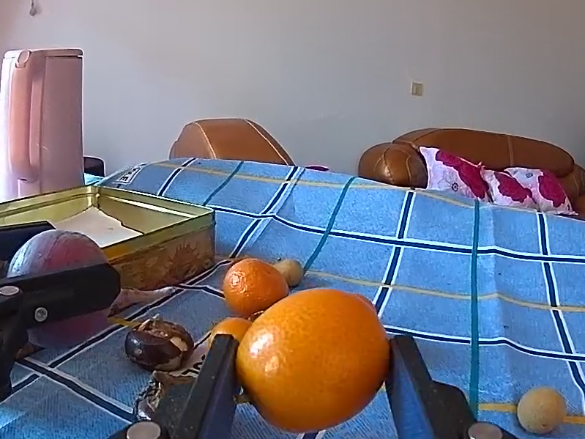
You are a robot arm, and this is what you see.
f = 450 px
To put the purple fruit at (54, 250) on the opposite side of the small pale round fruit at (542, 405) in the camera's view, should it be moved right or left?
Right
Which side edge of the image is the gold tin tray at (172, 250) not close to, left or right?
Right
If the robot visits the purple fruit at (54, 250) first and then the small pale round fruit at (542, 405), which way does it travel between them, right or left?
Right
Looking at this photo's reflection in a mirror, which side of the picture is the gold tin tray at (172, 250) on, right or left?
Right
